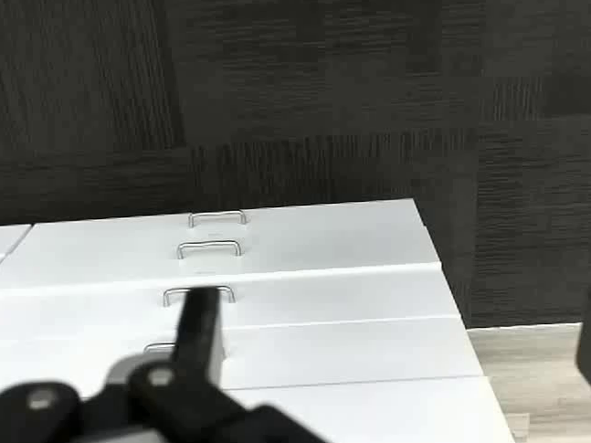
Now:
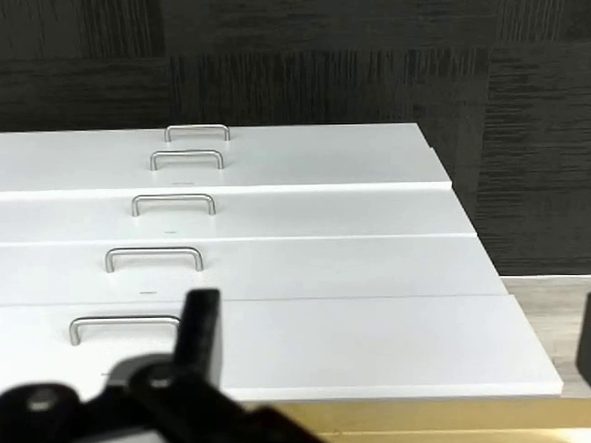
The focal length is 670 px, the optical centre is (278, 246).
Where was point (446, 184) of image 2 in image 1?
[435, 265]
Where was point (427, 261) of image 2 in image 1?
[416, 344]
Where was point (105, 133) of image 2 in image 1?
[136, 221]
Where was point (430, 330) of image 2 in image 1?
[416, 411]
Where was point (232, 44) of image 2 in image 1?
[245, 134]
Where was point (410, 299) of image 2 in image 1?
[400, 382]
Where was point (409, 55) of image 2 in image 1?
[404, 136]
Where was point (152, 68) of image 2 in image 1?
[175, 158]
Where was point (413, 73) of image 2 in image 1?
[409, 151]
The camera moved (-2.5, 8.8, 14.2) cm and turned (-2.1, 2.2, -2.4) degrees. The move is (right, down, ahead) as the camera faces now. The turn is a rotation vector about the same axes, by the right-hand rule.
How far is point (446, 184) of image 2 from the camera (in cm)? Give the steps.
In image 1: (435, 265)
Lens distortion: small
Corrected for the turn = (435, 265) rotated by (2.1, -2.2, 2.4) degrees = (408, 246)
Shift in y = 246 - 184 = 62 px
Pixels from centre = 246 - 246 = 0 px
Depth = (focal length × move down - pixels from centre × move ahead) / shift = (670 × 8.8 - 0 × 14.2) / 62 = (5896 - 0) / 62 = 5896 / 62 = 95.1 cm
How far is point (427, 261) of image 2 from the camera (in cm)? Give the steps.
In image 1: (416, 344)
Lens distortion: small
Corrected for the turn = (416, 344) rotated by (2.1, -2.2, 2.4) degrees = (385, 324)
Shift in y = 324 - 261 = 63 px
Pixels from centre = 324 - 246 = 78 px
Depth = (focal length × move down - pixels from centre × move ahead) / shift = (670 × 8.8 - 78 × 14.2) / 63 = (5896 - 1107.6) / 63 = 4788.4 / 63 = 76.0 cm
